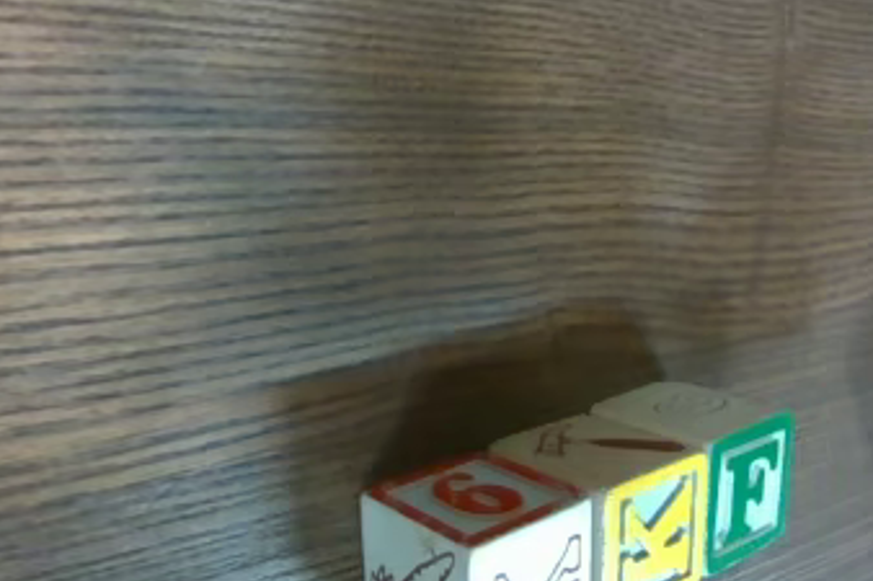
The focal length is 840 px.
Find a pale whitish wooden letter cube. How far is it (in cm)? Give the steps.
Pixel: (471, 528)
Edge pixels: (368, 579), (590, 579)
Apparent span = 590 − 368 = 222 px
Real span ≈ 3.9 cm
Depth = focal length × real span ÷ apparent span = 840 × 3.9 ÷ 222 = 14.8 cm
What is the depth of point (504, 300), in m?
0.165
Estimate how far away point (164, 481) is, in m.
0.130
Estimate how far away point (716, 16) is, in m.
0.186
